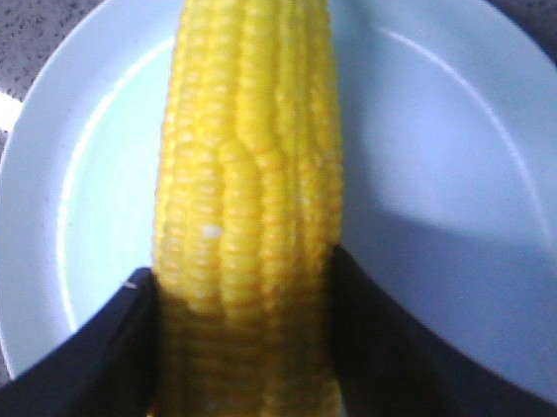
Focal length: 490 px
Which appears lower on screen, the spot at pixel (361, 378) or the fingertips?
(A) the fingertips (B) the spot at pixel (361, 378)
(B)
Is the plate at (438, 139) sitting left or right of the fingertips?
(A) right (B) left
(A)
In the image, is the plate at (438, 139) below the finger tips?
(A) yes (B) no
(B)
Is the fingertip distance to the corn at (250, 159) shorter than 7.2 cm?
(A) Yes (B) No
(A)
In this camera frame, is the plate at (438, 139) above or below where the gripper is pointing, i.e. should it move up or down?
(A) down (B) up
(B)
